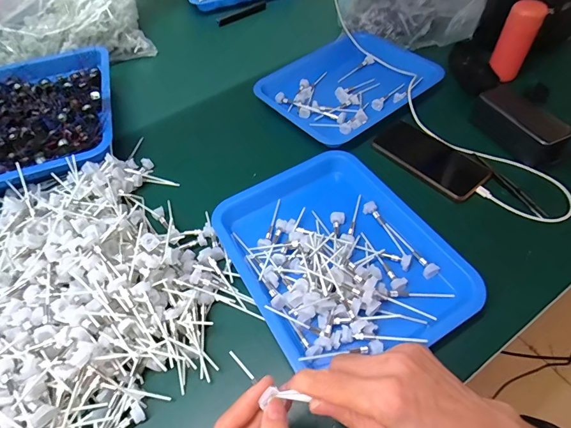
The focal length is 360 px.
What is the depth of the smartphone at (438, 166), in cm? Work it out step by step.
Edges: (387, 129), (477, 189)
Physical size across the line of sight ~ 15.9 cm
Size in pixels = sqrt((477 - 387)**2 + (189 - 129)**2) = 108 px
Distance = focal length * physical size / size in pixels = 360 * 15.9 / 108 = 53.0 cm
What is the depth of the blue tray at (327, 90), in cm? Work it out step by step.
Edges: (254, 92), (444, 72)
Physical size across the line of sight ~ 34.3 cm
Size in pixels = sqrt((444 - 254)**2 + (92 - 72)**2) = 191 px
Distance = focal length * physical size / size in pixels = 360 * 34.3 / 191 = 64.6 cm
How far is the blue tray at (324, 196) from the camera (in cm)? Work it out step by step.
Edges: (324, 152), (432, 345)
Physical size across the line of sight ~ 26.5 cm
Size in pixels = sqrt((432 - 324)**2 + (345 - 152)**2) = 221 px
Distance = focal length * physical size / size in pixels = 360 * 26.5 / 221 = 43.2 cm
